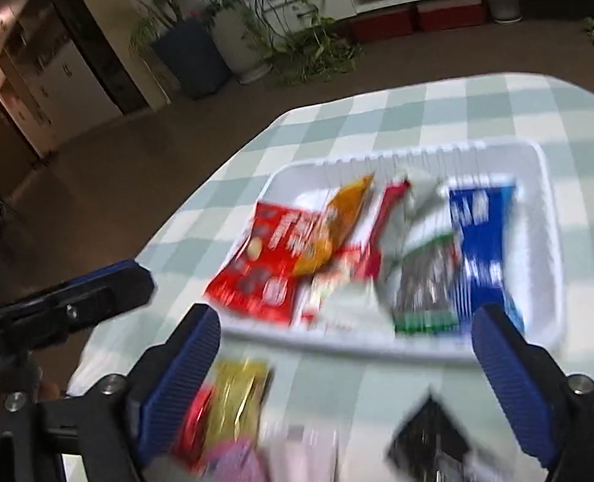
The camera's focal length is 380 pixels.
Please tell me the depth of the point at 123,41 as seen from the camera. 94.5 in
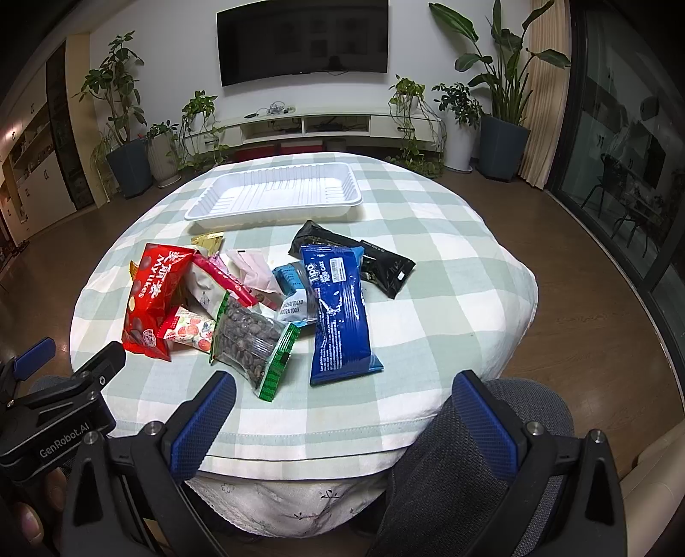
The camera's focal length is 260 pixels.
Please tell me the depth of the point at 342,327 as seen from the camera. 7.9 in
